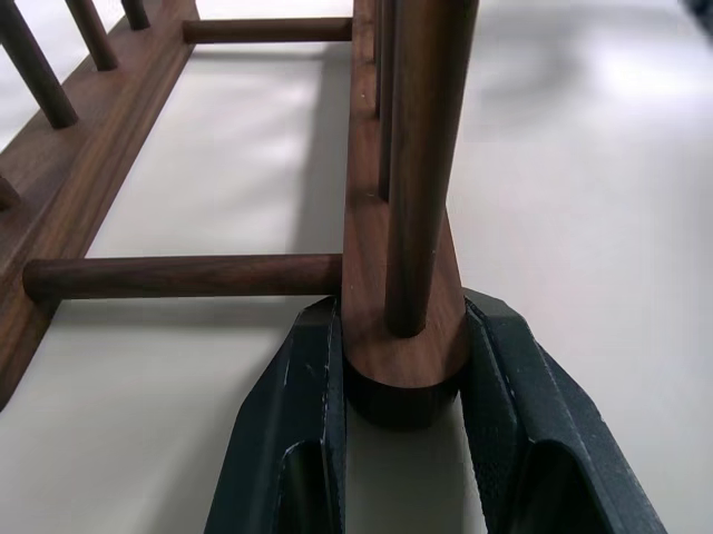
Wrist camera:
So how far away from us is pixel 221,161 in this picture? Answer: 0.156 metres
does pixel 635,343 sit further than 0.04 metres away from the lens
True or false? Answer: true
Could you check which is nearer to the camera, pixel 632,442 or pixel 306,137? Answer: pixel 632,442
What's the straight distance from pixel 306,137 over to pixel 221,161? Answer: 0.033 metres
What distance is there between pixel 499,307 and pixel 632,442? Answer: 0.045 metres
